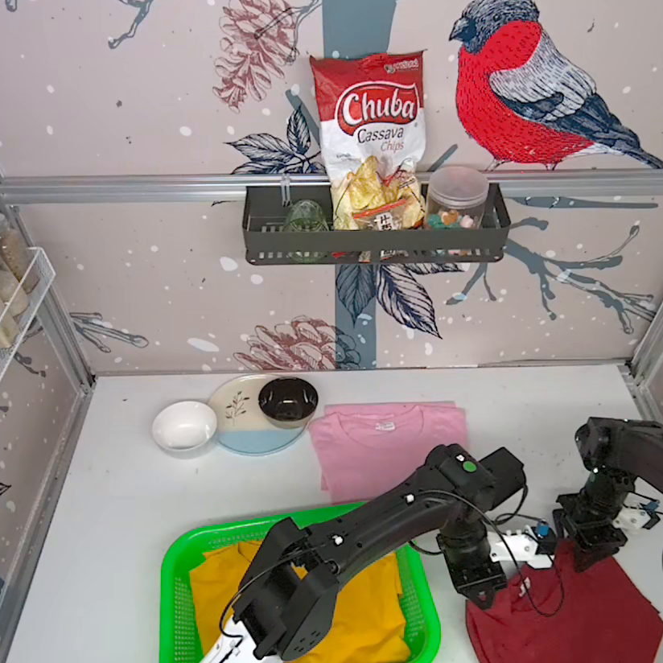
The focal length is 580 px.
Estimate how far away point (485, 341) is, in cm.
124.9
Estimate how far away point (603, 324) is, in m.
1.237
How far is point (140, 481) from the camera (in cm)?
108.3
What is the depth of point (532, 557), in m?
0.773
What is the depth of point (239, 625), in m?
0.616
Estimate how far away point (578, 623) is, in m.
0.887
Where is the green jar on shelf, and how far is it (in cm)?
(306, 213), 92.0 cm
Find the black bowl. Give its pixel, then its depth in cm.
(288, 401), 114.6 cm
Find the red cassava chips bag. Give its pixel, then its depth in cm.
(372, 127), 80.8 cm
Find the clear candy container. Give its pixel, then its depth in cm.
(459, 194), 83.2 cm
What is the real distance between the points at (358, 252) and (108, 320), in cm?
57.8
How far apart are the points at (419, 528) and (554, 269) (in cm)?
73.1
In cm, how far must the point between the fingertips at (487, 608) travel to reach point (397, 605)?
12.9
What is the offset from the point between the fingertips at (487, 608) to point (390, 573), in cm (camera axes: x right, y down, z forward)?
-13.2, -3.6, 5.5
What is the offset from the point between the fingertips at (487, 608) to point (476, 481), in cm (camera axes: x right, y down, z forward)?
-5.7, -20.0, -17.2
